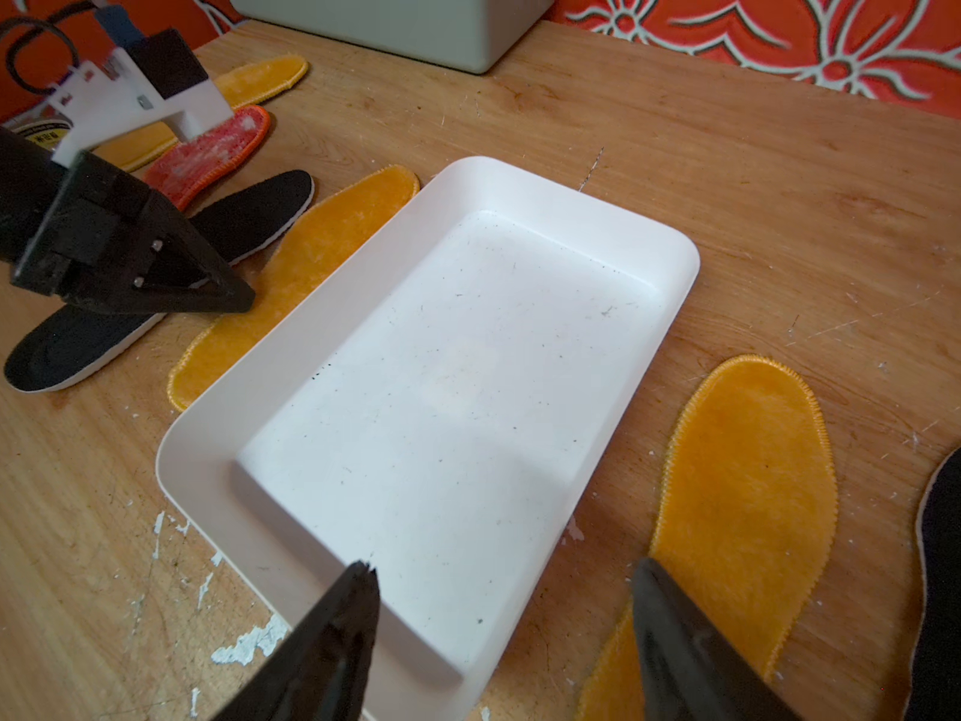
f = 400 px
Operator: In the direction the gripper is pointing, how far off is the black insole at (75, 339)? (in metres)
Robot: 0.187 m
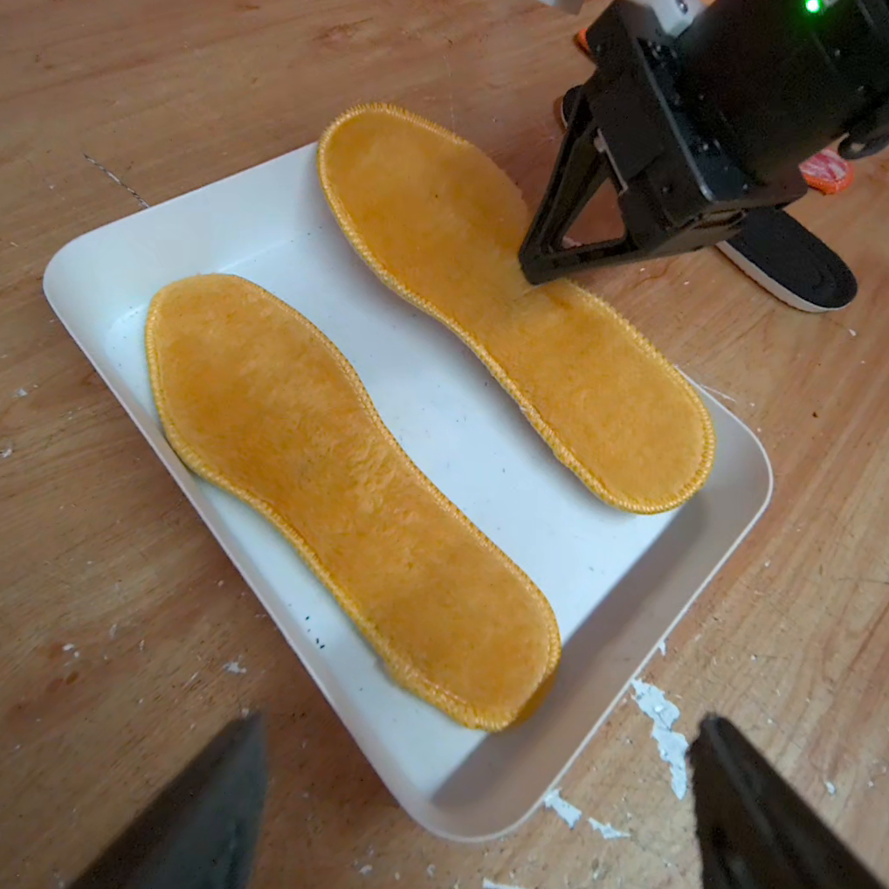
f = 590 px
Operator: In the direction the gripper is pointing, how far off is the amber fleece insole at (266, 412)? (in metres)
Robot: 0.160 m
